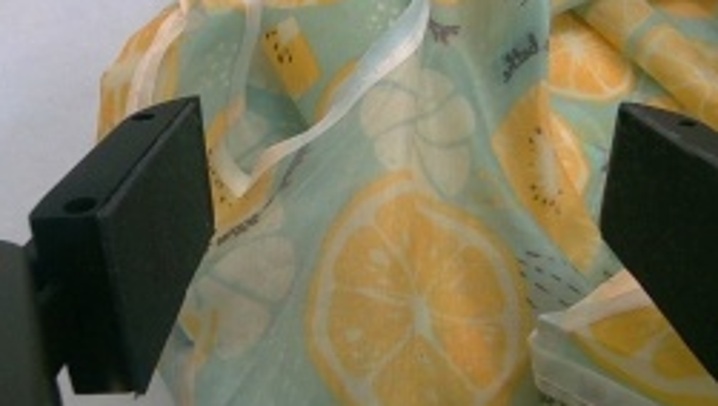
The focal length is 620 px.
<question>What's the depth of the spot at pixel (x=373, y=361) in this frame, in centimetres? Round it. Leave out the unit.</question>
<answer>11</answer>
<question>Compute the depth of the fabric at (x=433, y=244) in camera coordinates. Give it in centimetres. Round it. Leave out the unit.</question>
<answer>13</answer>
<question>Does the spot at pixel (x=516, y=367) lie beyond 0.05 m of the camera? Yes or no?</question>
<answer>yes</answer>
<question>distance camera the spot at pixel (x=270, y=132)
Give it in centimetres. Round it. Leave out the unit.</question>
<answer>16</answer>
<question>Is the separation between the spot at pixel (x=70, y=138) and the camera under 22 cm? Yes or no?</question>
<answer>yes</answer>
